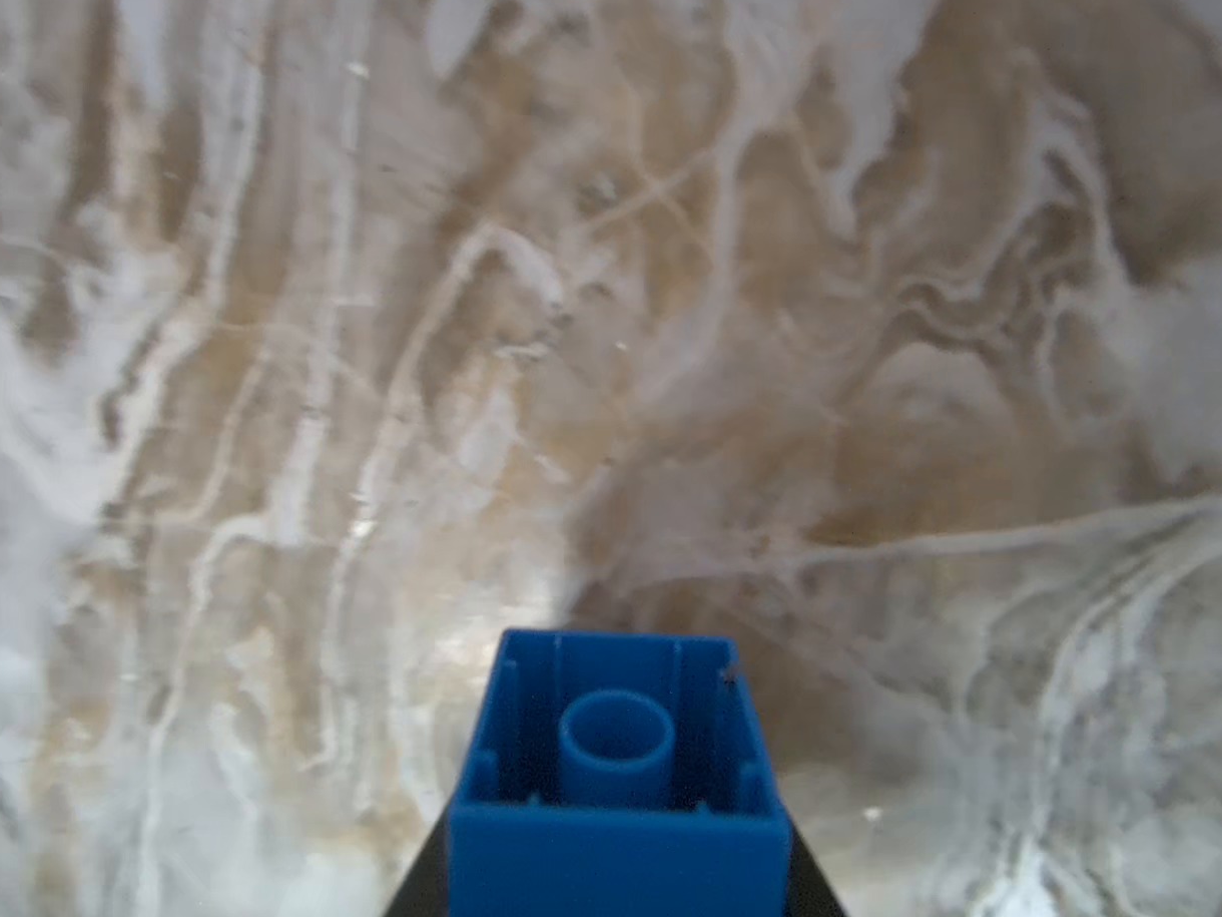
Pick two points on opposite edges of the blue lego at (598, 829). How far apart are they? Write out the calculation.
True span ≈ 3.3 cm
Edges: (447, 829), (791, 829)
Span in pixels = 791 - 447 = 344 px
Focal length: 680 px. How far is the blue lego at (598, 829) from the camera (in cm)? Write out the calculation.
Distance from the camera = focal length · true span / span in pixels = 680 · 3.3 / 344 = 6.5 cm
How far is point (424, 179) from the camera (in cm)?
9.7
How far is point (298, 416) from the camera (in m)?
0.110
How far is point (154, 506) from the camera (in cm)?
11.9
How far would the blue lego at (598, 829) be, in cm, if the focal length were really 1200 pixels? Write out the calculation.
Distance from the camera = focal length · true span / span in pixels = 1200 · 3.3 / 344 = 11.5 cm
